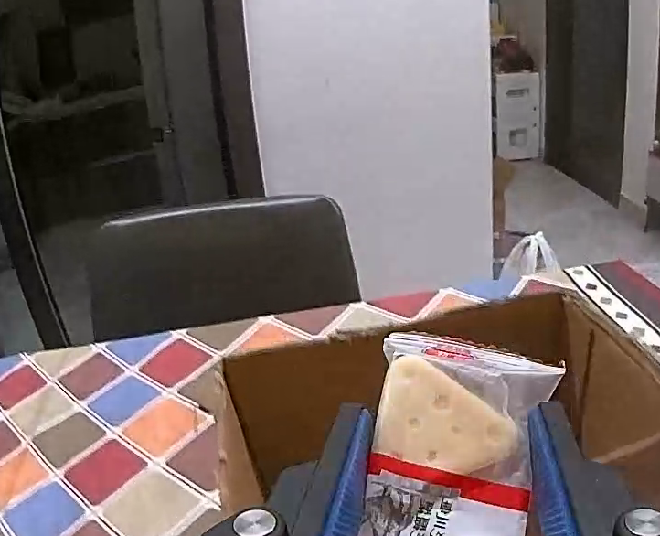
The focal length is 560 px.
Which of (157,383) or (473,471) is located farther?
(157,383)

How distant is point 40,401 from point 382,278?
108.6cm

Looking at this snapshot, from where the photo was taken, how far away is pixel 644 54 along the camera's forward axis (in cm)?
215.6

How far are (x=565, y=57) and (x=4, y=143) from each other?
3.047m

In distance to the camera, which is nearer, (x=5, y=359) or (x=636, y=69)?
(x=5, y=359)

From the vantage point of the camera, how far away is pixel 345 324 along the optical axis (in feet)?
2.078

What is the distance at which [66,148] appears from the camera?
315.7 cm

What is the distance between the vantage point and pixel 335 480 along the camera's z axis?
0.091 m

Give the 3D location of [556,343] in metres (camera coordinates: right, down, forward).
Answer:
(0.154, 0.052, 0.361)

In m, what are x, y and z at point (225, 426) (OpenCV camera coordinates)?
(-0.055, 0.079, 0.276)

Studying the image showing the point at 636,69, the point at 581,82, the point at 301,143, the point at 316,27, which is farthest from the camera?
the point at 581,82

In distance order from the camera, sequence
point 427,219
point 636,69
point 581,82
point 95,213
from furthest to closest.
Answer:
1. point 95,213
2. point 581,82
3. point 636,69
4. point 427,219

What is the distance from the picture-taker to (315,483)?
0.091 meters

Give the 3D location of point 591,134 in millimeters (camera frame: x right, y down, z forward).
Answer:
(1471, -783, 2900)

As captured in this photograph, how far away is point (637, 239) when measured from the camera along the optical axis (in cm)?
230.2

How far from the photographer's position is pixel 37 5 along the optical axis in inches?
115.11

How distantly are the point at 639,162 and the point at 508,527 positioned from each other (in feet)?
8.967

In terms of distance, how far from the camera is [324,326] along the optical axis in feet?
2.086

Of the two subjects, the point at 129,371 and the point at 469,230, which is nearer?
the point at 129,371

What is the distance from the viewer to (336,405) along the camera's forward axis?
1.152 ft

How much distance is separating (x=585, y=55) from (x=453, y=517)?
3306mm

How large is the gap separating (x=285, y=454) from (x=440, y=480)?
0.885ft

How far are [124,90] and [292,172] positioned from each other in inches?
86.88
